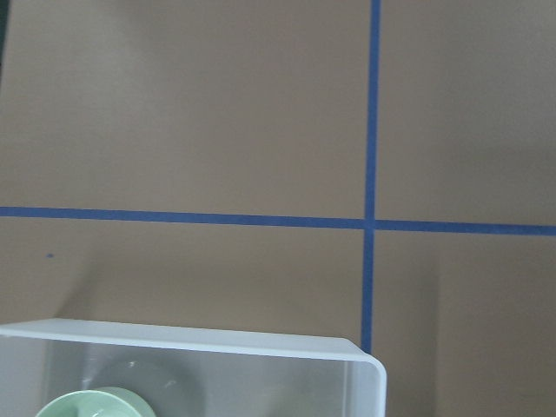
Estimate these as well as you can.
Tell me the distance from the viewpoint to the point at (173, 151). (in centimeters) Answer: 41.5 cm.
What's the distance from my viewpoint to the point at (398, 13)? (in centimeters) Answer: 41.6 cm.
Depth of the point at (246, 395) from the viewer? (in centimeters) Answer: 38.3 cm.
